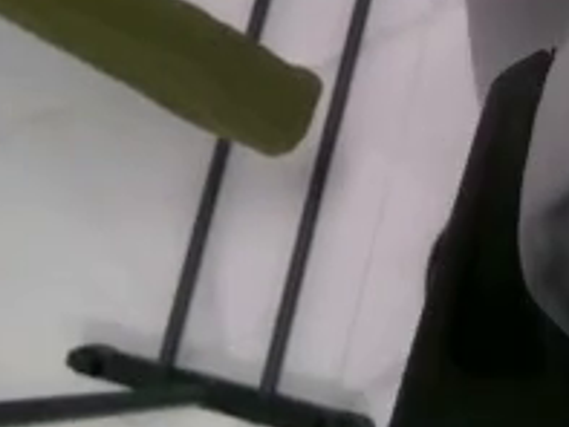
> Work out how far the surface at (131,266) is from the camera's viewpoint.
Roughly 129.4 centimeters.
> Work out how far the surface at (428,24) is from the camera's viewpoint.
Roughly 116.9 centimeters.
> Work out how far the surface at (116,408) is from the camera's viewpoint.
Roughly 101.8 centimeters.
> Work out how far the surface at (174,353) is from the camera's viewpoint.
Roughly 124.4 centimeters.
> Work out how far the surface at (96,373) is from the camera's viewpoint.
Roughly 126.4 centimeters.
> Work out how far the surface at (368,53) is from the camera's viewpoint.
Roughly 119.7 centimeters.
